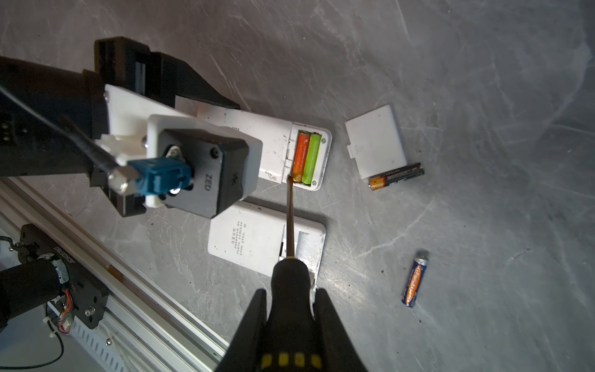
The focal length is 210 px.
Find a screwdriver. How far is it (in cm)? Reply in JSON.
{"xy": [290, 347], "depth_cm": 6.3}
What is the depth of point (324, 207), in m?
0.20
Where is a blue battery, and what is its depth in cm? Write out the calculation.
Location: (420, 262)
Edge pixels: (406, 305), (422, 254)
Size in pixels = √((422 − 406)² + (305 − 254)²) = 53 px
True size ≈ 4.4 cm
Distance from the camera = focal length × true size / size in pixels = 210 × 4.4 / 53 = 17.4 cm
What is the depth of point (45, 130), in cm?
10.4
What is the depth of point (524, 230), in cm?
16.0
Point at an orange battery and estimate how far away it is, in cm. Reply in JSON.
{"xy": [304, 137], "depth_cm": 18.5}
